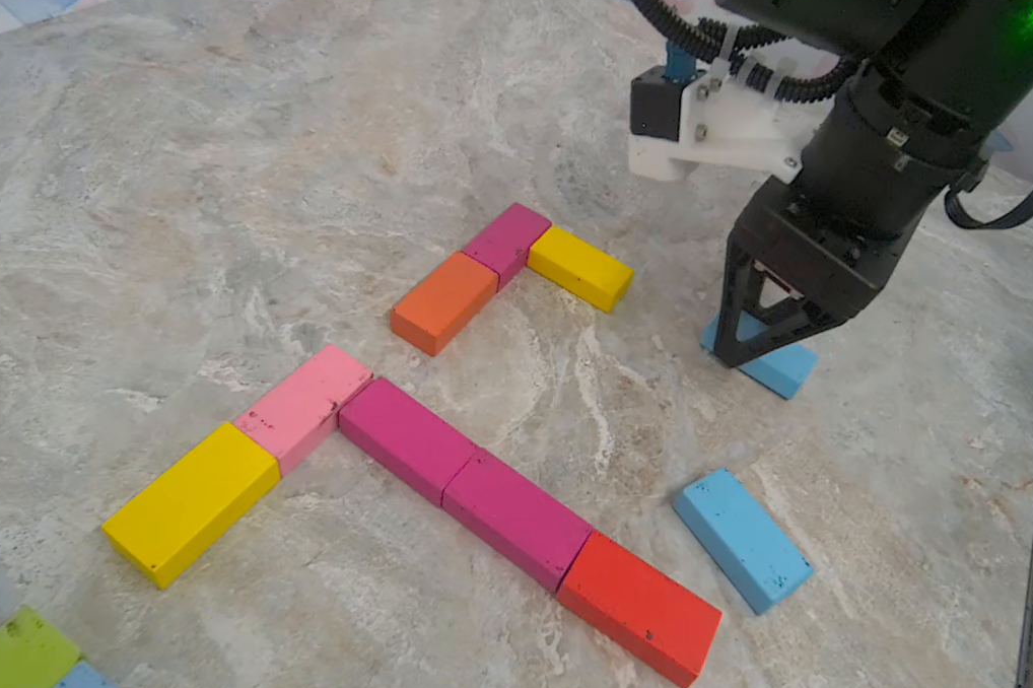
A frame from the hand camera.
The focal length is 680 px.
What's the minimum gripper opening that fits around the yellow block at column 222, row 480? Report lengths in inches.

1.3 inches

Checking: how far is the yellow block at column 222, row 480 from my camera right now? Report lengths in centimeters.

27.7 centimeters

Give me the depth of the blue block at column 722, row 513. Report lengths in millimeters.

304 millimeters

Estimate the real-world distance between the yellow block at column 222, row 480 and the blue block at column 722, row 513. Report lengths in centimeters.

21.3 centimeters

